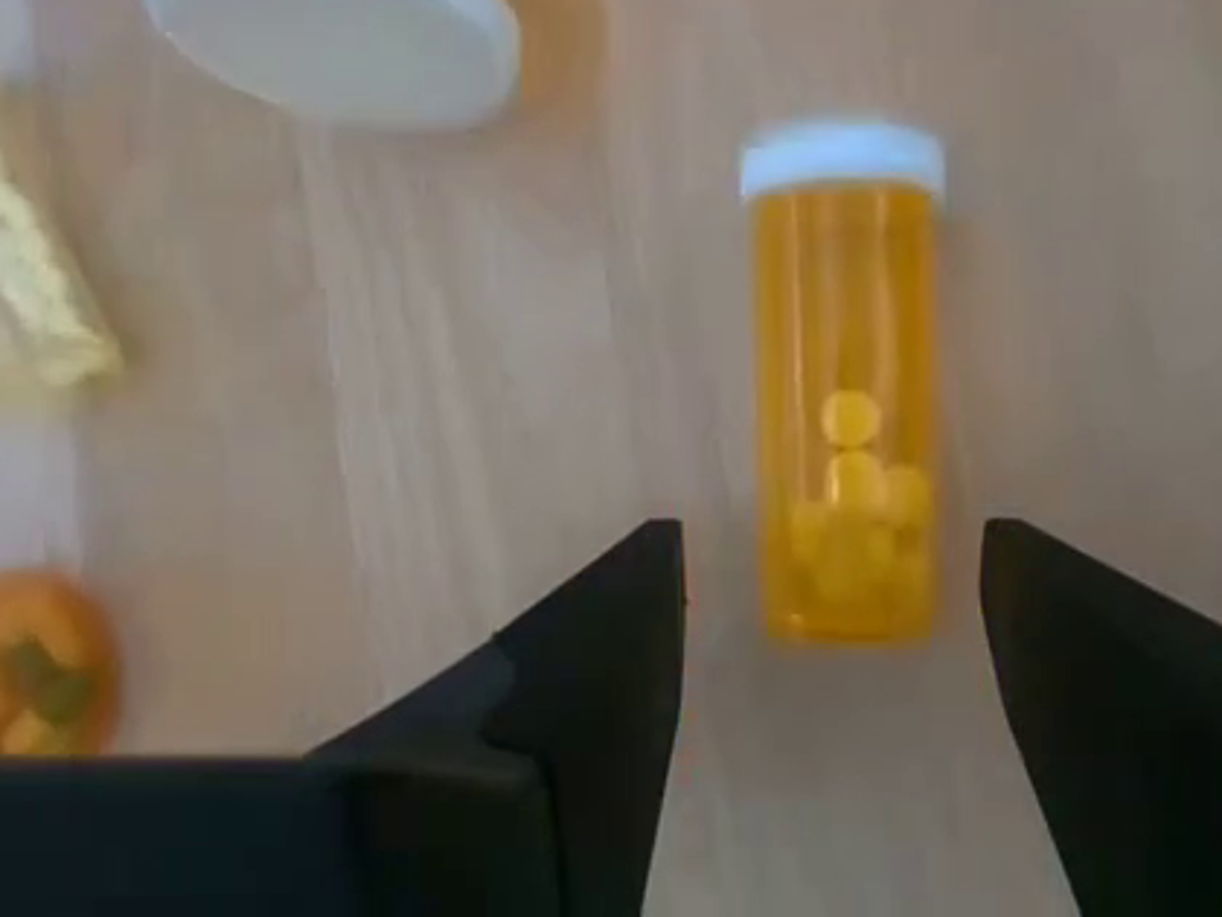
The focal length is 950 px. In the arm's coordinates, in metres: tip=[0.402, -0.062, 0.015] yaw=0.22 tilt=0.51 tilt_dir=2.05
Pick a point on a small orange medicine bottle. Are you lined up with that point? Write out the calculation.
Small orange medicine bottle: at (845, 394)
Going straight down, the gripper lands at: (840, 565)
Error right in the image ≈ 0.001 m
Error up in the image ≈ 0.020 m
Image right, in the arm's axes = (cos(yaw), sin(yaw)) = (cos(0.22), sin(0.22)) = (0.976, 0.218)
Image up, in the arm's axes = (-sin(yaw), cos(yaw)) = (-0.218, 0.976)
Move = error right * image right + error up * image up = 0.001 * (0.976, 0.218) + 0.020 * (-0.218, 0.976) = (-0.003, 0.020) m
Target = tip + move = (0.402, -0.062) + (-0.003, 0.020) = (0.399, -0.042) m
Length of the move = sqrt((-0.003)^2 + 0.020^2) = 0.02022 m
Lined up (within 0.02 m)? 0.02022 >= 0.02, so no
